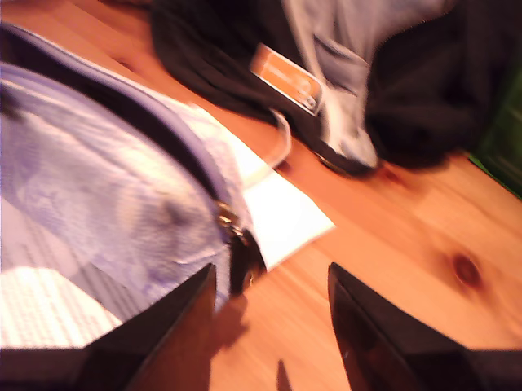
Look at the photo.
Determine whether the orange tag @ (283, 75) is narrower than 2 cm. No
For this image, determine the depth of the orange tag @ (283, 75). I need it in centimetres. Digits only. 43.9
